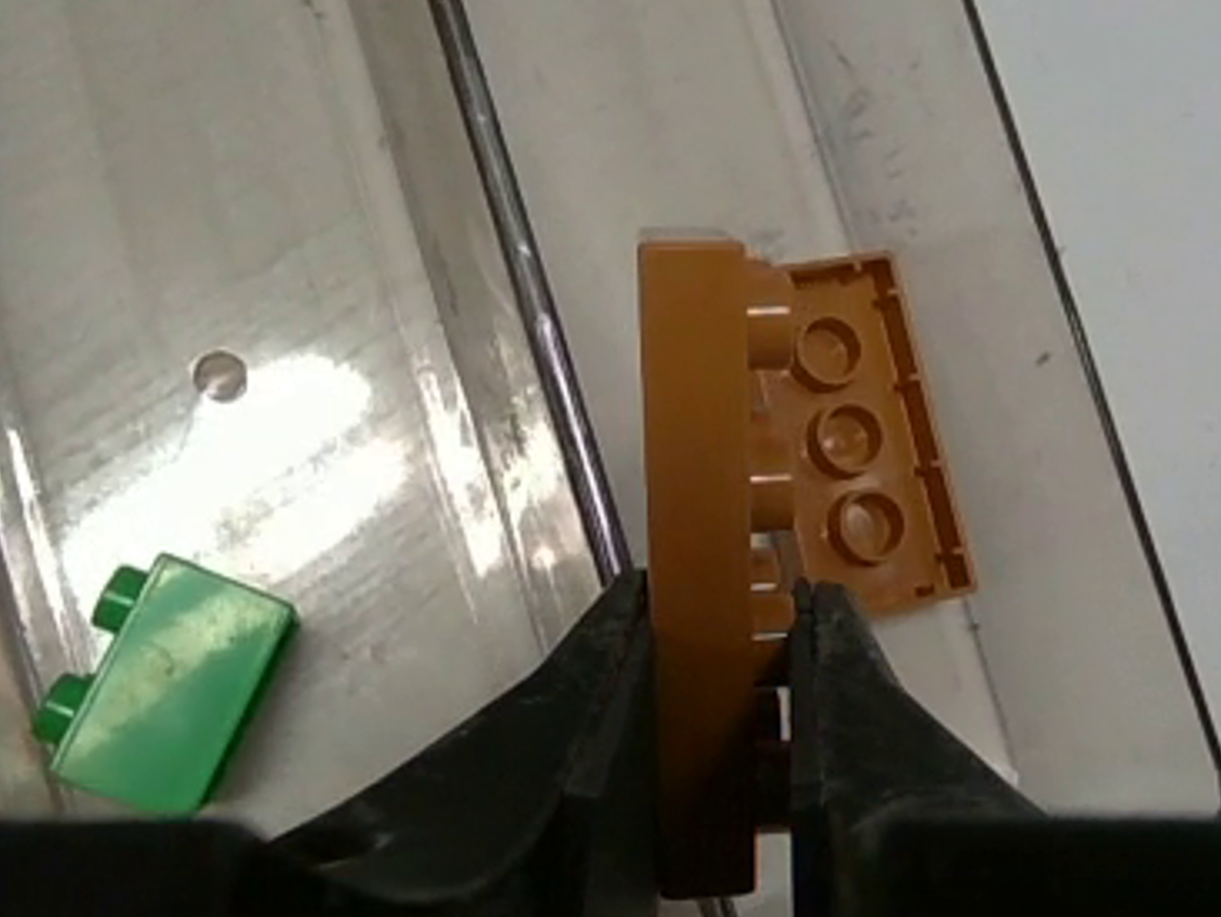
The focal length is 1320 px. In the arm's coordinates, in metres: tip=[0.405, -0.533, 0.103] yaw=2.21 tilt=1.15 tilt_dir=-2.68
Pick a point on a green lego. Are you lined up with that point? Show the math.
Green lego: at (145, 731)
Going straight down, the gripper lands at: (584, 661)
Gap right in the picture ≈ -0.065 m
Gap up in the picture ≈ -0.013 m
Picture right, in the arm's axes = (cos(yaw), sin(yaw)) = (cos(2.21), sin(2.21)) = (-0.597, 0.803)
Picture up, in the arm's axes = (-sin(yaw), cos(yaw)) = (-0.803, -0.597)
Move = gap right × picture right + gap up × picture up = -0.065 × (-0.597, 0.803) + (-0.013) × (-0.803, -0.597) = (0.049, -0.044) m
New position = tip + move = (0.405, -0.533) + (0.049, -0.044) = (0.454, -0.577) m
Distance to move = √(0.049² + (-0.044)²) = 0.066 m
Lined up (within 0.02 m)? 0.066 ≥ 0.02, so no
